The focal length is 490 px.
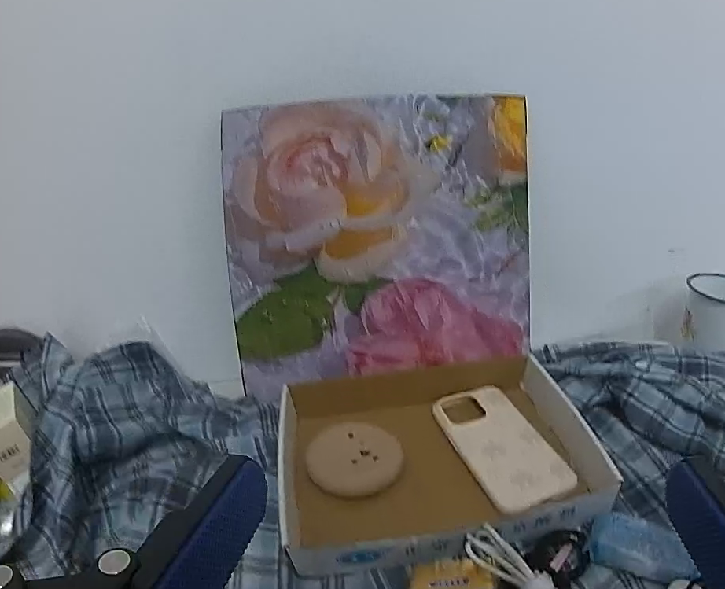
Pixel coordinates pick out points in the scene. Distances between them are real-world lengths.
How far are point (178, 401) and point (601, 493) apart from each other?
36.9 centimetres

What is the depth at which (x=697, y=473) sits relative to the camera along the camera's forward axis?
8.1cm

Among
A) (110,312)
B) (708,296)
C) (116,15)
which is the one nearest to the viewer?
(116,15)

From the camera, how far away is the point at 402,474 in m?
0.370

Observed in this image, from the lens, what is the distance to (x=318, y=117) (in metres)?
0.433

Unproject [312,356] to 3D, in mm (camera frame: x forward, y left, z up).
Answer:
(469, 50, -60)

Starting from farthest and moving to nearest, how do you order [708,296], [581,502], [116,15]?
[708,296]
[116,15]
[581,502]

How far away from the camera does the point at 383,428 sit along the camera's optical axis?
16.62 inches

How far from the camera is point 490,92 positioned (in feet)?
1.471

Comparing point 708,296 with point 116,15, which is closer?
point 116,15

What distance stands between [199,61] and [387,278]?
0.289 metres

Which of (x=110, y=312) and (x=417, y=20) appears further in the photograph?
(x=110, y=312)

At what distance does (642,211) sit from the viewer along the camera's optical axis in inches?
19.85

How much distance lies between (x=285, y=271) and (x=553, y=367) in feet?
0.915

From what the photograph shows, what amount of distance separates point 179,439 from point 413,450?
0.701 ft

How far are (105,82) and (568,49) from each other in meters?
0.485

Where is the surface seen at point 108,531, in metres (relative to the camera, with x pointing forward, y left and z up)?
(0.308, 0.209, -0.176)

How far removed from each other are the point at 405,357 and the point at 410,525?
0.182 meters

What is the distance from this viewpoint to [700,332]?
44.9cm

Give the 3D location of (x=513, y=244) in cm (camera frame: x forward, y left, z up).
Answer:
(44.8, -14.4, 4.9)

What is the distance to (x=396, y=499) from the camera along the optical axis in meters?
0.346

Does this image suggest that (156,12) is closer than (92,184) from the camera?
Yes

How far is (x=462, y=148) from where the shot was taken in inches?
17.10
